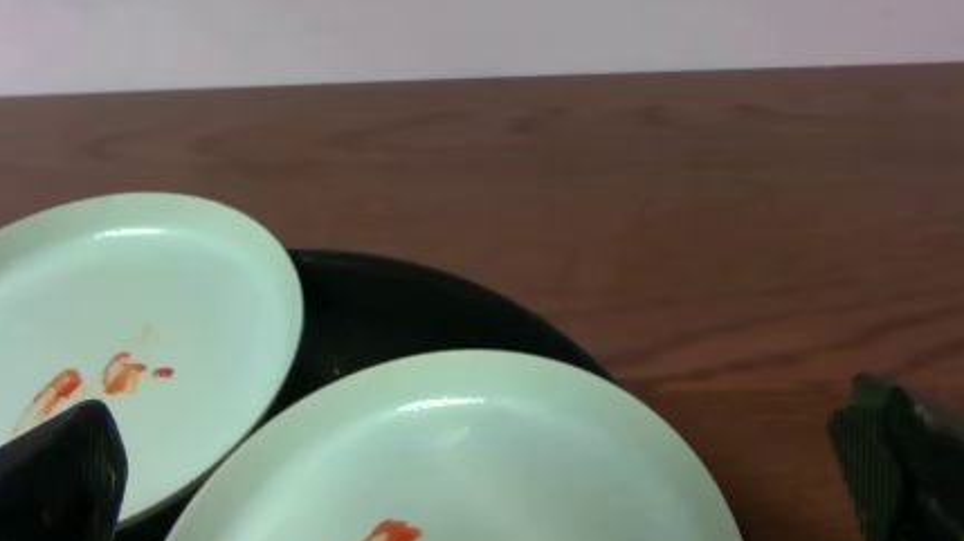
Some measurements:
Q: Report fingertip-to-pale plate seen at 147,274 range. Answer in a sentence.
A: The pale plate seen at 147,274 is located 12.0 inches from the end effector's fingertips.
